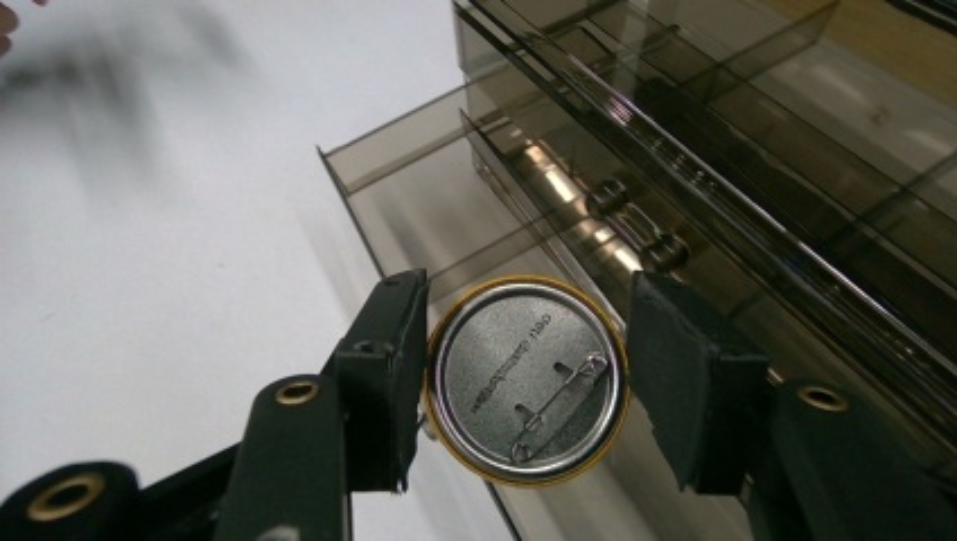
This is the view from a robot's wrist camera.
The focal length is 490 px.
### Could a parallel gripper set to 0.056 m close around the round pin badge? Format: JSON
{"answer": true}

